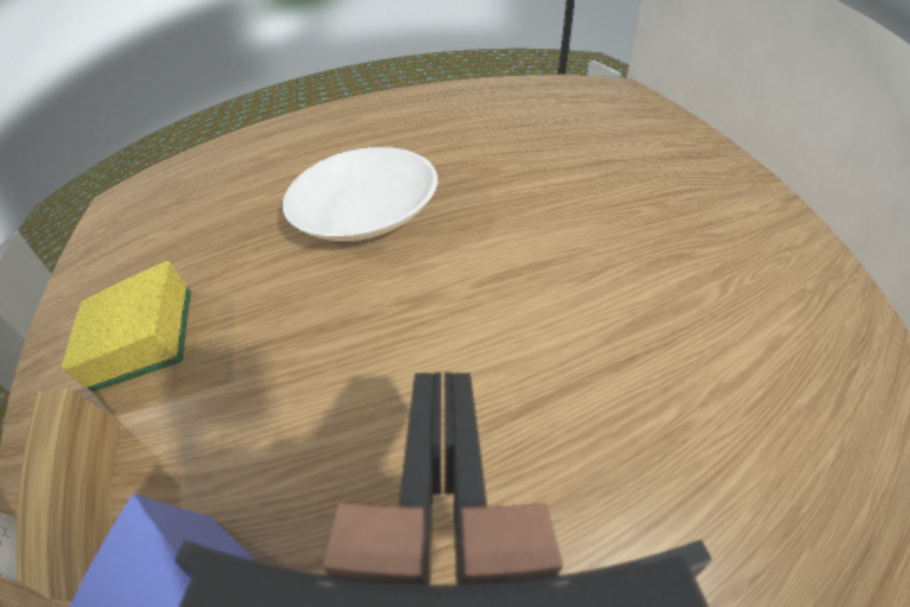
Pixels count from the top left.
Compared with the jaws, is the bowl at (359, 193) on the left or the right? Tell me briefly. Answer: The bowl at (359, 193) lies to the gripper's left.
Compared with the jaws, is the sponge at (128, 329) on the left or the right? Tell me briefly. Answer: The sponge at (128, 329) lies to the gripper's left.
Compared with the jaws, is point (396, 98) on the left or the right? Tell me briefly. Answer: Point (396, 98) lies to the gripper's left.
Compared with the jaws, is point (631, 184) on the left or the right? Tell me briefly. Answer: Point (631, 184) lies to the gripper's right.
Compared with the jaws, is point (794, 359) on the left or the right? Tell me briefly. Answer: Point (794, 359) lies to the gripper's right.
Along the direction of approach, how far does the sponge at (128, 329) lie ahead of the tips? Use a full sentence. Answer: Projected onto the approach axis, the distance from the fingertips to the sponge at (128, 329) comes to 3.9 centimeters.
